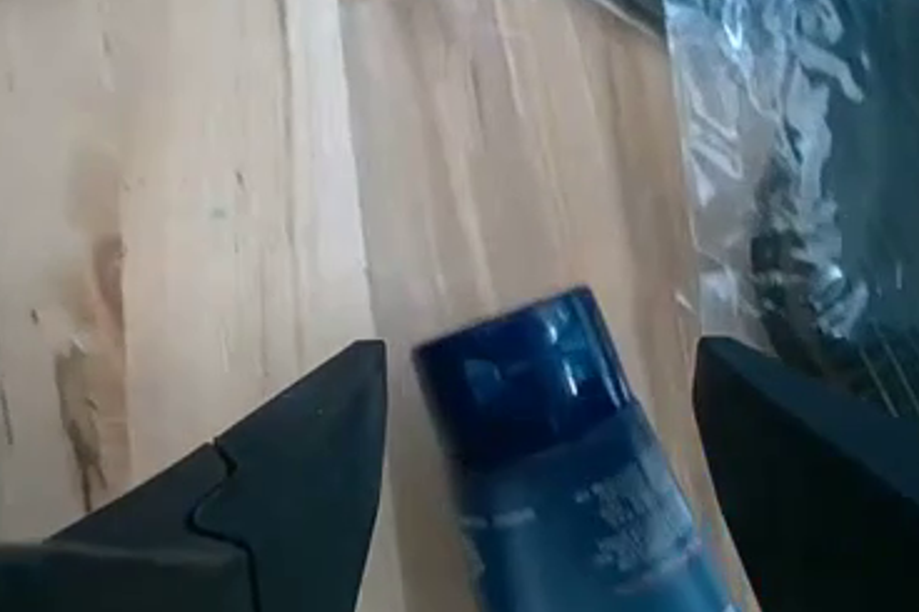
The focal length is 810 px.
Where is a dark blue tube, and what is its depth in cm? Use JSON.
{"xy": [550, 463], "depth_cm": 10.6}
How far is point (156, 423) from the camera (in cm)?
13.5
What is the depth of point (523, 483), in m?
0.11
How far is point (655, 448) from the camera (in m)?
0.11
